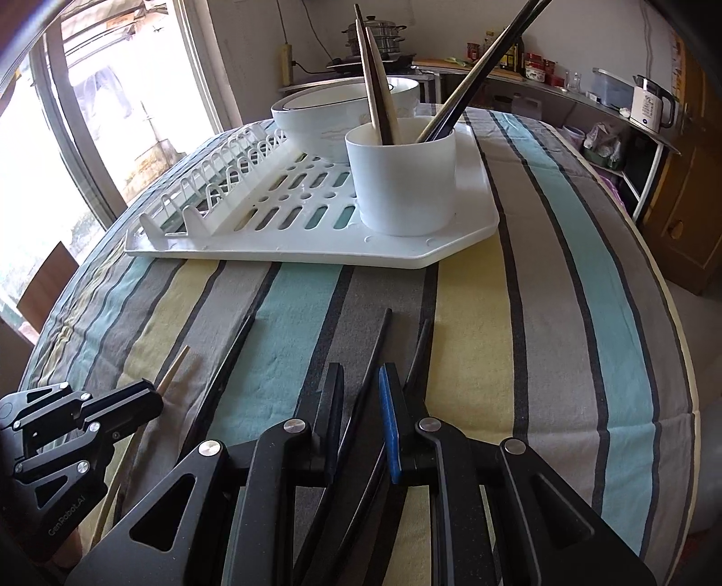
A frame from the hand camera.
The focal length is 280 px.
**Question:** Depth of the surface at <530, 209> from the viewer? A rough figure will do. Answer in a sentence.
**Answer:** It's 192 mm away.

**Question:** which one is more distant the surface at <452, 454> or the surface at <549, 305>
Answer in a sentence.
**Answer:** My answer is the surface at <549, 305>.

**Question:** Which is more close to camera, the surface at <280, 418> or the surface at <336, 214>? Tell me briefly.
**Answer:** Should be the surface at <280, 418>.

